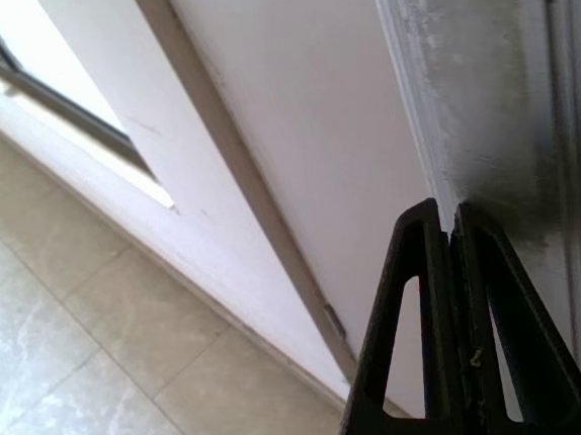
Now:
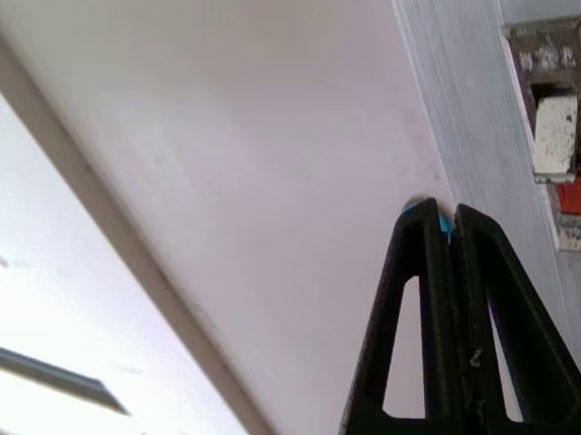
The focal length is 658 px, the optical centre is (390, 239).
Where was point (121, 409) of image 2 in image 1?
[150, 173]
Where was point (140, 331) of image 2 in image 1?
[152, 80]
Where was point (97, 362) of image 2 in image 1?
[122, 114]
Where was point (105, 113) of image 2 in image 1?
out of view
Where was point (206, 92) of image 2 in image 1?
out of view
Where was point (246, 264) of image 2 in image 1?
[249, 0]
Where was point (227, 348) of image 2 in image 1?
[240, 118]
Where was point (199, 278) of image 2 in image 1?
[206, 18]
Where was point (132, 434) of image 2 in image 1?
[164, 205]
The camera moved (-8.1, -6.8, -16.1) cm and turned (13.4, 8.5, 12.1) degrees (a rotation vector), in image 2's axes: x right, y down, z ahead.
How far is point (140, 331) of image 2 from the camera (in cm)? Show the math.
In image 1: (152, 80)
Lens distortion: small
Without the rotation = (152, 80) rotated by (-13.4, -8.5, -12.1) degrees = (27, 297)
Parallax in x = 27 - 140 = -113 px
Pixels from centre = 27 - 390 = -363 px
Depth = (focal length * move right - pixels from centre * move ahead) / parallax = (658 * (-8.1) - (-363) * (-16.1)) / (-113) = (-5329.8 - 5844.3) / (-113) = -11174.1 / (-113) = 98.9 cm
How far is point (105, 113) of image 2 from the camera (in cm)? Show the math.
In image 1: out of view, so can't triangulate
Depth ≈ 70.1 cm
